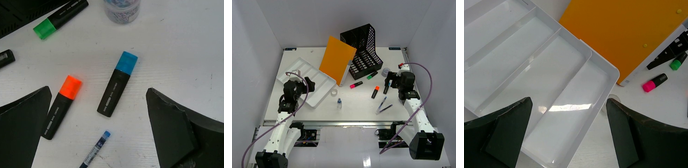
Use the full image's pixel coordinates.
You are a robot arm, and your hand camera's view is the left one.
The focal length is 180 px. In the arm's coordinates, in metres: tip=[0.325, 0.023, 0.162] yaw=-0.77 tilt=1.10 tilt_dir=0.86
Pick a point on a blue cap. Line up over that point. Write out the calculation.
Blue cap: at (126, 63)
Spot straight below the gripper: (111, 101)
Offset right in the picture ≈ 0.024 m
Offset up in the picture ≈ 0.058 m
Picture right, in the arm's axes = (cos(yaw), sin(yaw)) = (cos(-0.77), sin(-0.77)) = (0.718, -0.696)
Picture up, in the arm's axes = (-sin(yaw), cos(yaw)) = (0.696, 0.718)
Move = offset right × picture right + offset up × picture up = 0.024 × (0.718, -0.696) + 0.058 × (0.696, 0.718) = (0.058, 0.025) m
Target = tip + move = (0.325, 0.023) + (0.058, 0.025) = (0.383, 0.048) m
Length of the move = √(0.058² + 0.025²) = 0.063 m
Lined up already (within 0.02 m)? 0.063 ≥ 0.02, so no
